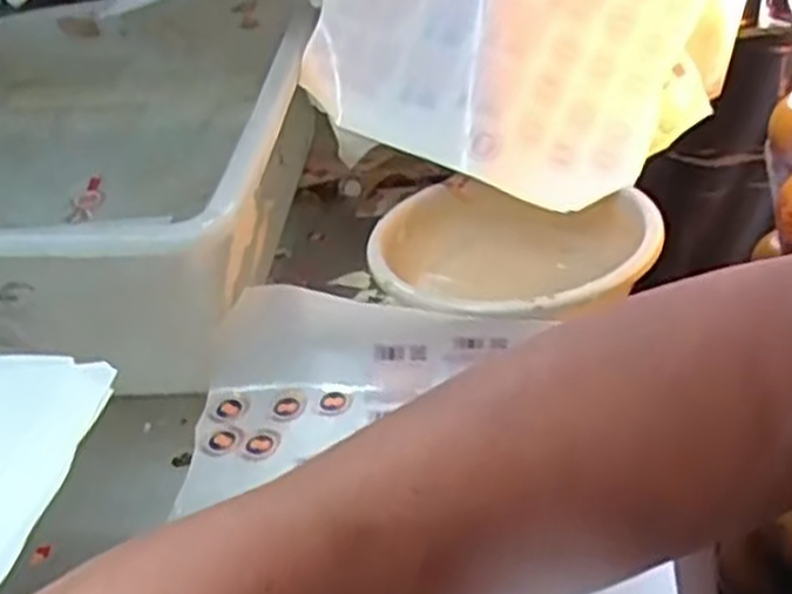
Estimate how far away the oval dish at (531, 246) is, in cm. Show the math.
Opposite edges: (369, 241), (657, 259)
Physical size ≈ 20.3 cm
Size in the image = √((657 - 369)² + (259 - 241)²) = 289 px
Focal length ≈ 910 px
Depth = focal length × physical size / size in the image = 910 × 20.3 / 289 = 63.9 cm
